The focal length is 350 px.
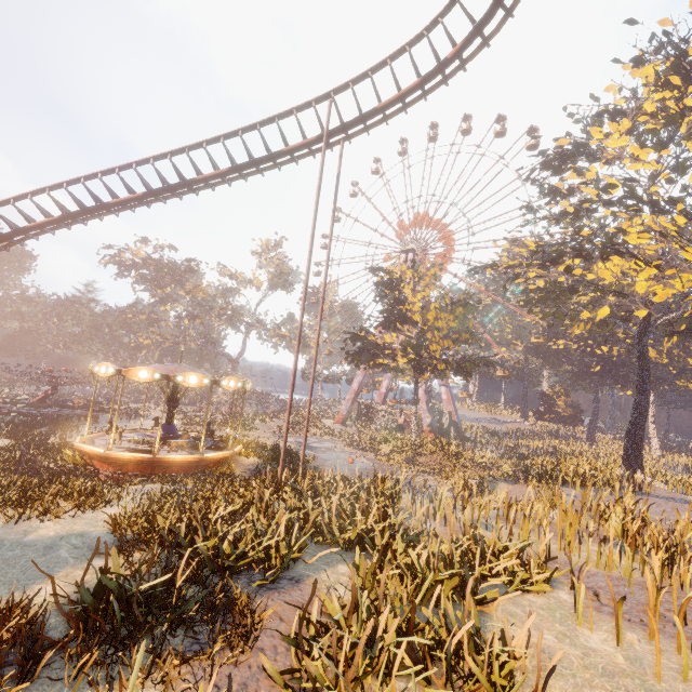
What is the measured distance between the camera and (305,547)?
773 centimetres

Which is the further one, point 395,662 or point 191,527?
point 191,527

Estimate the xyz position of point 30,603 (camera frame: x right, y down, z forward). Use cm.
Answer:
(-452, 370, 496)

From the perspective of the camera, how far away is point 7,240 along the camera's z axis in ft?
57.1

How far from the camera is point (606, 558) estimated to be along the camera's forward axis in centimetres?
916

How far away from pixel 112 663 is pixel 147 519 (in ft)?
15.7

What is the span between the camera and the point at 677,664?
19.0ft

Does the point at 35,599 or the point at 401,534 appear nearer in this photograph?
the point at 35,599

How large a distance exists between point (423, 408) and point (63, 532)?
39.2 m

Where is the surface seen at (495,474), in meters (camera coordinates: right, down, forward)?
(9.18, 7.86, 21.22)

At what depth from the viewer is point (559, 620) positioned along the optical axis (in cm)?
665

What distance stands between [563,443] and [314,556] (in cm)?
5319

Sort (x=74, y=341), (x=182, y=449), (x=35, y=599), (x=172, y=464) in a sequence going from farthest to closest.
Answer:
1. (x=74, y=341)
2. (x=182, y=449)
3. (x=172, y=464)
4. (x=35, y=599)

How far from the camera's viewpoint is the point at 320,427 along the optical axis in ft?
146

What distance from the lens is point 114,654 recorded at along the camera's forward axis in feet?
14.7

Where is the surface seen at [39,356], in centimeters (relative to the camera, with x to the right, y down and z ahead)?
(-5698, 191, 6431)

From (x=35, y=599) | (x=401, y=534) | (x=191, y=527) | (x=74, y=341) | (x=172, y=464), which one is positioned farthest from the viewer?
(x=74, y=341)

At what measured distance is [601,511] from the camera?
12.8 meters

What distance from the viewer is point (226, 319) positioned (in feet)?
216

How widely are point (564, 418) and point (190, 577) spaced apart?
61.3m

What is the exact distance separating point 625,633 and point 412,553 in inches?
160

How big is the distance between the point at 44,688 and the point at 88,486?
8.11 metres

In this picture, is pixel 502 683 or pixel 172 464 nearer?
pixel 502 683
